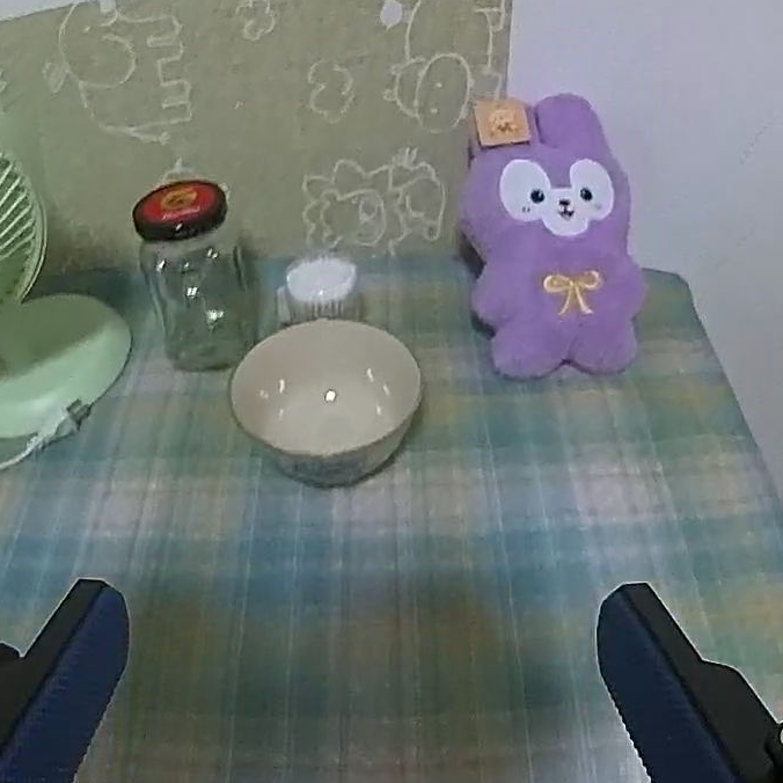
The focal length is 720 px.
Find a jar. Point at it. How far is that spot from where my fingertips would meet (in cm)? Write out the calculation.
Where the fingertips would meet: pixel (367, 599), depth: about 12.9 cm
Jar: pixel (195, 270), depth: about 50.0 cm
Forward = object depth - fingertip depth = 50.0 - 12.9 = 37.1 cm
Right of the fingertips: about -12.1 cm
Down from the fingertips: about -13.2 cm
Total distance = sqrt(forward^2 + right^2 + down^2) = sqrt(37.1^2 + (-12.1)^2 + (-13.2)^2) = 41.2 cm
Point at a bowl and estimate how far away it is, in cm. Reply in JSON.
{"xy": [330, 395], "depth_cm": 50.2}
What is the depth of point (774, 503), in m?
0.45
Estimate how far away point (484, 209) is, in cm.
52.7
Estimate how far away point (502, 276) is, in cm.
52.8
